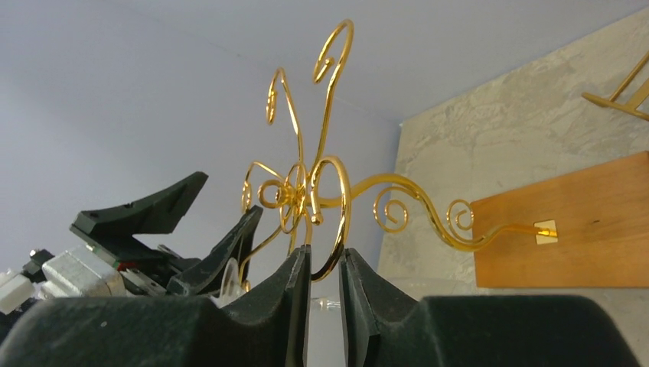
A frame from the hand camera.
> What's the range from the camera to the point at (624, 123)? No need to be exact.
Its depth is about 36 cm.
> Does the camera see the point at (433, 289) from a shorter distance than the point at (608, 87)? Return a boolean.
false
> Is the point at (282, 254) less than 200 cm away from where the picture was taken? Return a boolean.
true
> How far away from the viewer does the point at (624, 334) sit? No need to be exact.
It's roughly 31 cm from the lens.
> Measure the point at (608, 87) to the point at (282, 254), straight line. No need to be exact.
Close to 56 cm.
